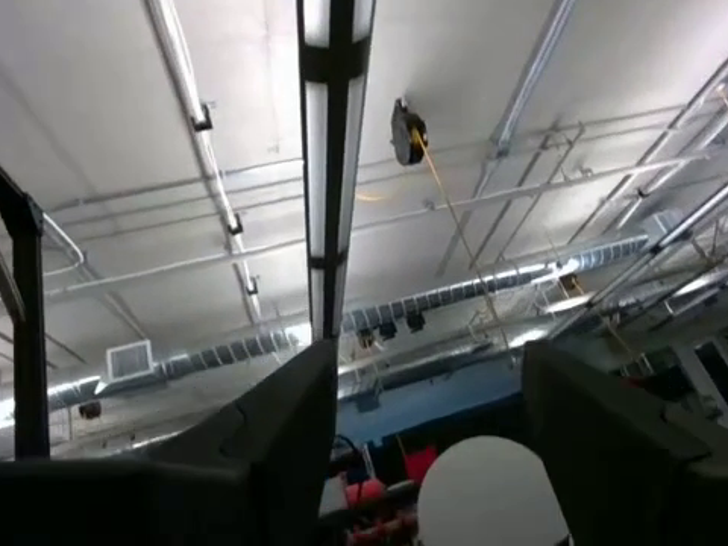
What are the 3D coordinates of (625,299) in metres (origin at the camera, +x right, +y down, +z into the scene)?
(3.190, 0.323, 5.833)

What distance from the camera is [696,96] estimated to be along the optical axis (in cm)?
377.9

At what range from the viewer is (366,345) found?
5.25 meters

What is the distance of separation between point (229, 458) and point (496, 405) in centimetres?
539.3

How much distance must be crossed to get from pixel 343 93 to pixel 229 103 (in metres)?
1.17

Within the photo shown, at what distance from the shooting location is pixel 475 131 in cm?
343.2

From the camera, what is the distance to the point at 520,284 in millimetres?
5165

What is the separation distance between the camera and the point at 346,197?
2.12 m

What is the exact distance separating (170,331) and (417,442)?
2601 mm

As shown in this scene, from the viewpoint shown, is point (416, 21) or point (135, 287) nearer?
point (416, 21)

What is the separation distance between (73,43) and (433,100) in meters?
1.92

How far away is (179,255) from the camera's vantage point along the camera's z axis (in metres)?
3.56

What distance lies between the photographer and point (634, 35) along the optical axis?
310.8 centimetres

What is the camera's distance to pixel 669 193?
5098 mm

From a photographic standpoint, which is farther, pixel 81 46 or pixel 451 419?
pixel 451 419

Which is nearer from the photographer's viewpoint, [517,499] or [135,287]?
[517,499]

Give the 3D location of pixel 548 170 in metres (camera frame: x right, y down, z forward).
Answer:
(1.587, -0.881, 4.154)
